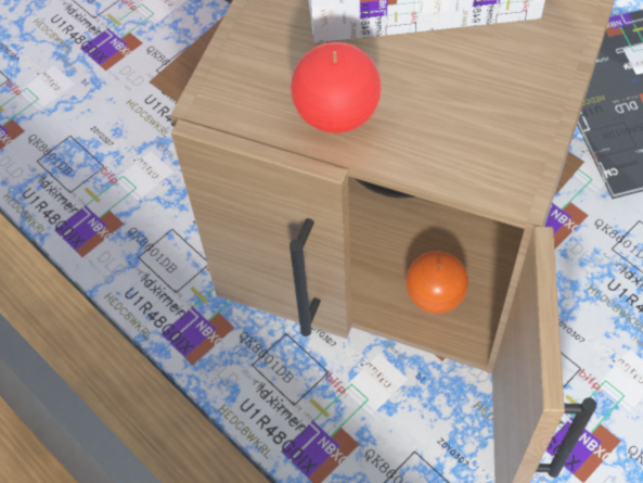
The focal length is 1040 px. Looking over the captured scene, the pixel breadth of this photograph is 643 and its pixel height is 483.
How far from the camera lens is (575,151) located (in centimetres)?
114.3

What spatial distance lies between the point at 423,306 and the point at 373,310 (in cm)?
5.7

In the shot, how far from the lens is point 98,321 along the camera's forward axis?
2.033 metres

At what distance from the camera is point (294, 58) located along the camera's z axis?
84.8cm

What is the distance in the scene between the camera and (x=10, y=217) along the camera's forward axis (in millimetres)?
1128

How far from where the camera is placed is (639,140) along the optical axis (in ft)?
3.722

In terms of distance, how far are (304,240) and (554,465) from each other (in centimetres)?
28.5

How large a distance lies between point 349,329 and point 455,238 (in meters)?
0.150

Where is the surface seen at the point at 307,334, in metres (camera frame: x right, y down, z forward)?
(-0.013, 0.087, 0.974)

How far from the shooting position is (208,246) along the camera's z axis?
0.973 metres

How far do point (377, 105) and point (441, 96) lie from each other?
51 mm

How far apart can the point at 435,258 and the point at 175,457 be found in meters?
1.033

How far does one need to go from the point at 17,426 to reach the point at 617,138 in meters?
1.275

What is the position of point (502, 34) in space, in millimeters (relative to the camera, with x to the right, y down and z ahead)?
(148, -169, 853)

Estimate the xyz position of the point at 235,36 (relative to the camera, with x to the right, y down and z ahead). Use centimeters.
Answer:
(-7.1, -16.9, 86.1)

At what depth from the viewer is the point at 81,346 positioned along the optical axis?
2.008 meters

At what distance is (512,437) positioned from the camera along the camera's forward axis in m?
0.850

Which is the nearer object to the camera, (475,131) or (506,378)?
(475,131)

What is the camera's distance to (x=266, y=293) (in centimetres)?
101.7
